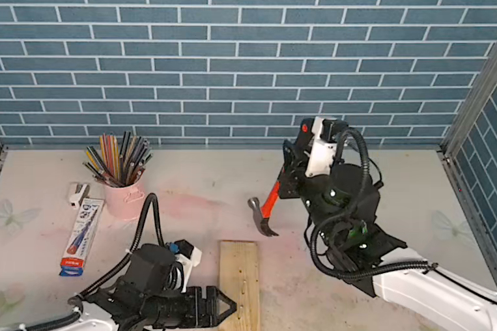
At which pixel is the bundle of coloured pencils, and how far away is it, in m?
(113, 161), 1.044 m
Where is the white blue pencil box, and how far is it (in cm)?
(74, 257), 101.2 cm
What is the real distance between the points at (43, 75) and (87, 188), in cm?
27.8
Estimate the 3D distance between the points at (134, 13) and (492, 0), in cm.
73.1
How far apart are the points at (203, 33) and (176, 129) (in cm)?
28.6
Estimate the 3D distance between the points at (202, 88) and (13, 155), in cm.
51.7
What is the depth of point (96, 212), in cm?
108.6
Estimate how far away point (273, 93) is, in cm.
113.7
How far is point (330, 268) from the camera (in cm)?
66.2
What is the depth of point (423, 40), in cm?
104.0
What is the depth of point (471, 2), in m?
0.977
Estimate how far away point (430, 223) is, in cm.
108.9
